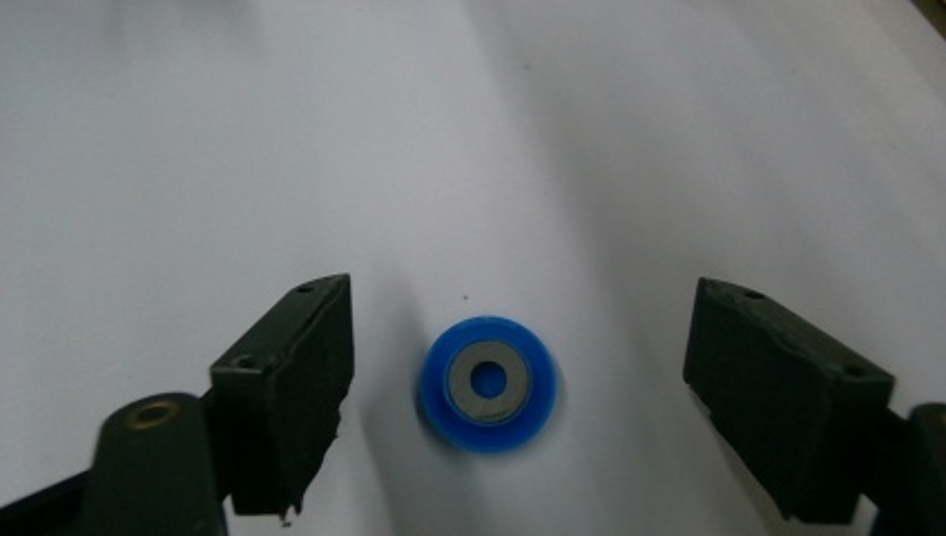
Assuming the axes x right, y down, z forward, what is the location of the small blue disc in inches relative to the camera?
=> [0.1, 0.9, 4.2]
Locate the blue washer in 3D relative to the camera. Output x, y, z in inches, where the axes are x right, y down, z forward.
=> [0.2, 1.4, 4.0]
